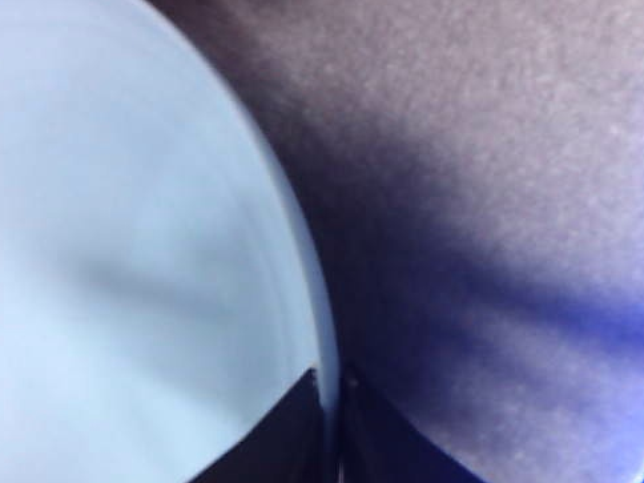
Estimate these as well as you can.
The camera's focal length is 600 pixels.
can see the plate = yes
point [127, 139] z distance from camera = 6.3 inches
